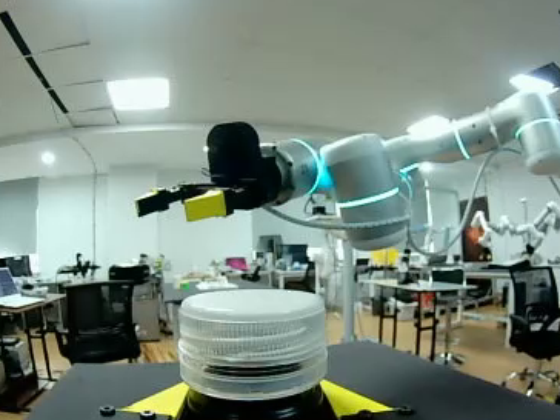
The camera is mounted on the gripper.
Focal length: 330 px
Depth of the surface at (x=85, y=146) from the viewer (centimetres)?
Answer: The depth is 307.8 cm.
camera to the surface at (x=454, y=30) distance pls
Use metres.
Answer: Close to 1.792 m.
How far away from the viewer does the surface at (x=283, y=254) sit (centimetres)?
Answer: It's roughly 457.4 cm from the lens.
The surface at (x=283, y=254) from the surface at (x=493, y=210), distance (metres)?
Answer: That's roughly 3.752 m.
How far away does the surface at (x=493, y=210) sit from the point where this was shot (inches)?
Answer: It's about 190.2 in away.
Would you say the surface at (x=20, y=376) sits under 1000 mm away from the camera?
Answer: no
